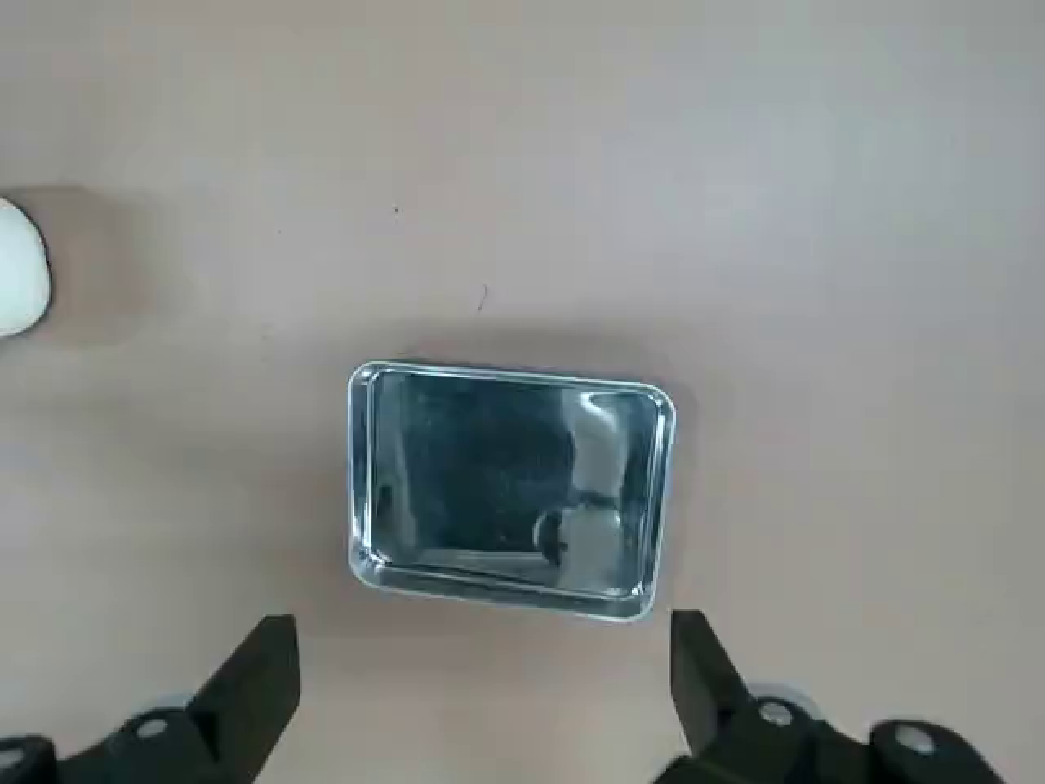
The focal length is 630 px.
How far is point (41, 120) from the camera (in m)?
0.531
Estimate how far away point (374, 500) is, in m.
0.559
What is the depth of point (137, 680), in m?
0.647
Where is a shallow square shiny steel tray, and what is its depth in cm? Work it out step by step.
Position in the image: (508, 485)
Edge pixels: (349, 474), (666, 505)
Size in the image = √((666 - 349)² + (505 - 474)²) = 319 px
True size ≈ 27.3 cm
Depth = focal length × true size / size in the image = 630 × 27.3 / 319 = 53.9 cm
